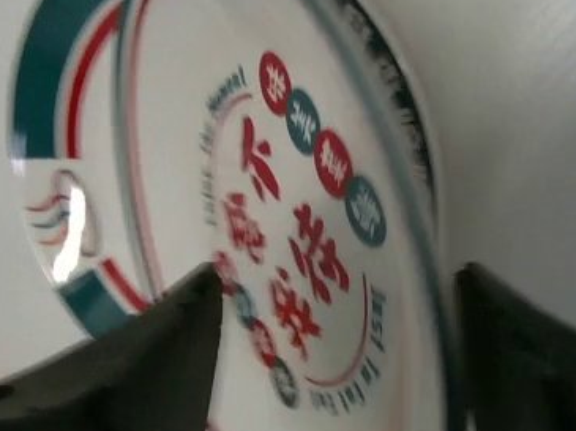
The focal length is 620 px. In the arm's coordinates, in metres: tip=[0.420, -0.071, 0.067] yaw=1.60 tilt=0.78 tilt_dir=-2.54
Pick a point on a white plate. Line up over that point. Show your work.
White plate: at (254, 152)
Spot straight below the gripper: (441, 207)
Gap right in the image ≈ -0.064 m
Gap up in the image ≈ 0.018 m
Image right, in the arm's axes = (cos(yaw), sin(yaw)) = (cos(1.60), sin(1.60)) = (-0.029, 1.000)
Image up, in the arm's axes = (-sin(yaw), cos(yaw)) = (-1.000, -0.029)
Move = gap right × image right + gap up × image up = -0.064 × (-0.029, 1.000) + 0.018 × (-1.000, -0.029) = (-0.016, -0.065) m
New position = tip + move = (0.420, -0.071) + (-0.016, -0.065) = (0.404, -0.136) m
Distance to move = √((-0.016)² + (-0.065)²) = 0.067 m
Lined up before the move (within 0.02 m)? 0.067 ≥ 0.02, so no
